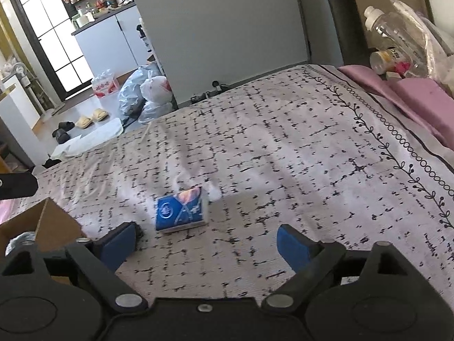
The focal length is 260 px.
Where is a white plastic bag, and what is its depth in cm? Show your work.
Location: (156, 90)
Edge pixels: (141, 84), (172, 93)
Span in the image = sqrt((172 - 141)^2 + (93 - 84)^2) = 32 px
Physical span: about 20.1 cm
Depth = focal length * physical span / span in the image = 260 * 20.1 / 32 = 163.3 cm
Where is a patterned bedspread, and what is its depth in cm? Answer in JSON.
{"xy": [298, 147], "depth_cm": 38.3}
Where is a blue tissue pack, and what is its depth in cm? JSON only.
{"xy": [183, 210], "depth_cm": 33.7}
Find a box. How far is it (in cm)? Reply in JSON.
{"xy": [55, 229], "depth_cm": 30.6}
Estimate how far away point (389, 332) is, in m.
0.037
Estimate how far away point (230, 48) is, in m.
1.439
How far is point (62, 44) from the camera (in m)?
2.614
